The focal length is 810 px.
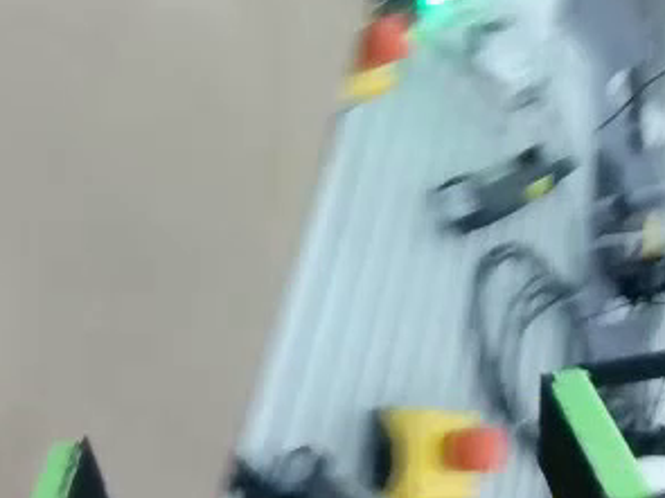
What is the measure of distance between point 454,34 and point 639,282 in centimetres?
42.3

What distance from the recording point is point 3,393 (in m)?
0.334

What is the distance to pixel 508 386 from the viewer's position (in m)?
0.829

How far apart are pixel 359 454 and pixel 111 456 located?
1.099 ft

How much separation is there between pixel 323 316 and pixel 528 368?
30.2 cm

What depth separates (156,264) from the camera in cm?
40.1

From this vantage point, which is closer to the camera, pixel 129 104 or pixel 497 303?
pixel 129 104

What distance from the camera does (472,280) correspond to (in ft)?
2.656

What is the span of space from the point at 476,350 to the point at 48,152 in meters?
0.534

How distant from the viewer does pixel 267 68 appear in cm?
47.4

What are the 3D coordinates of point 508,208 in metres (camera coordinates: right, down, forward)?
(0.184, -0.041, 0.833)

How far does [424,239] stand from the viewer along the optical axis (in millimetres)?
768

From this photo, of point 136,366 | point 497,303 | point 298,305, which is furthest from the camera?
point 497,303

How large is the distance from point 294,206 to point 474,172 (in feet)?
1.302

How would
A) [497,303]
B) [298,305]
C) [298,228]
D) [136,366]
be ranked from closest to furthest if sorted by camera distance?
[136,366], [298,228], [298,305], [497,303]

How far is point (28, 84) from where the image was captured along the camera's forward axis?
1.187ft

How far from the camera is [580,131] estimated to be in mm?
1034

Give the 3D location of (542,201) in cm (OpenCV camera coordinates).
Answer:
(24.6, -5.3, 93.1)

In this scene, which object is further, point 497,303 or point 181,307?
point 497,303

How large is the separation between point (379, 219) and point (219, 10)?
0.317 metres

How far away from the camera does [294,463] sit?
0.608 m

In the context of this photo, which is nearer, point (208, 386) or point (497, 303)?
point (208, 386)

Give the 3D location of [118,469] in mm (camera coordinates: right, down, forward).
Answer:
(-100, 106, 368)
